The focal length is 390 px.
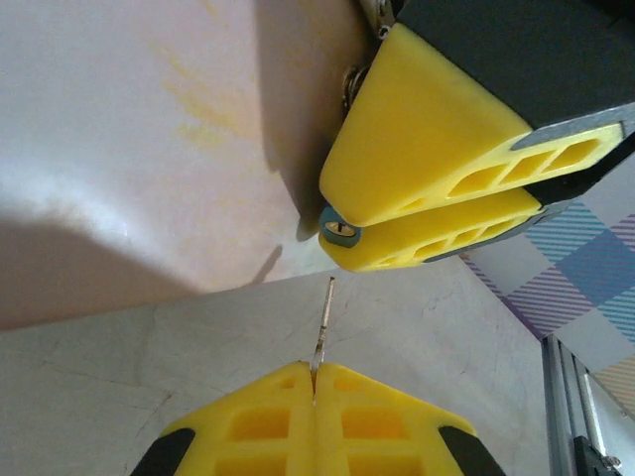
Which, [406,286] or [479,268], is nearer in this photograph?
[406,286]

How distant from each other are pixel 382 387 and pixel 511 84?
6.4 cm

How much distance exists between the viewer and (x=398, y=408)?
0.230 ft

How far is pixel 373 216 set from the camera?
0.284 feet

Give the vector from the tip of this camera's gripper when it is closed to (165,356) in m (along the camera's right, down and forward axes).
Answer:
(-0.079, 0.028, 0.115)

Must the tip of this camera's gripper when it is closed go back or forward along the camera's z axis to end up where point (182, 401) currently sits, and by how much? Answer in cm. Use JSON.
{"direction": "forward", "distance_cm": 10.5}

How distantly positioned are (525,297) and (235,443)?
67.2 centimetres

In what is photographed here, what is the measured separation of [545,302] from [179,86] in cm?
68.8

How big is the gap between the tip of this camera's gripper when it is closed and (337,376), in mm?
12

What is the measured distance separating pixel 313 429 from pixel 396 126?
0.061 m

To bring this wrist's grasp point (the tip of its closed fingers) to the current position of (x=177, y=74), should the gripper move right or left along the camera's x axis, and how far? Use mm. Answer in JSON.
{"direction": "left", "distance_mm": 23}

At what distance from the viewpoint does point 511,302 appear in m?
0.637

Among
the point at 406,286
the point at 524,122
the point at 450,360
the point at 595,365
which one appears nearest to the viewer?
the point at 524,122

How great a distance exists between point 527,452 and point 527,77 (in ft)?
1.310

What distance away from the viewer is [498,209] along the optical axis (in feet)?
0.348

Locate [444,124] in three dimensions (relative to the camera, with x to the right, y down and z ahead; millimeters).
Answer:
(26, -23, 77)

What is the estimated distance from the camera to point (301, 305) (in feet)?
0.981

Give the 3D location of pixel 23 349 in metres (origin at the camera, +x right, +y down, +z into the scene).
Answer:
(-0.127, 0.049, 0.170)

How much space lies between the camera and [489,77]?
0.075m

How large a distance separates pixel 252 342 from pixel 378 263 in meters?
0.165

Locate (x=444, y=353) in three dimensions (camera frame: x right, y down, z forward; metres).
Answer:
(0.131, 0.113, 0.383)

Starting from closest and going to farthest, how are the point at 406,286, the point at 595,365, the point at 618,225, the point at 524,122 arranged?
the point at 524,122
the point at 406,286
the point at 618,225
the point at 595,365

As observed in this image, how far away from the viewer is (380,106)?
0.084 meters

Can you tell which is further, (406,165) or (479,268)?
(479,268)

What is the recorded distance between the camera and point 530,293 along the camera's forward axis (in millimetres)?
620

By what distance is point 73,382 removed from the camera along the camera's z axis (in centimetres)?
17.3
